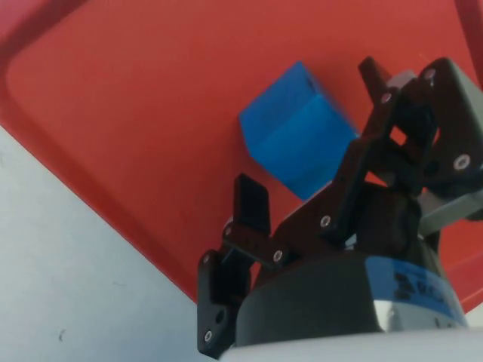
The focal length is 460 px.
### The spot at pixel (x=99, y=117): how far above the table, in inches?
0.0 in

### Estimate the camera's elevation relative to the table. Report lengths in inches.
10.0 in

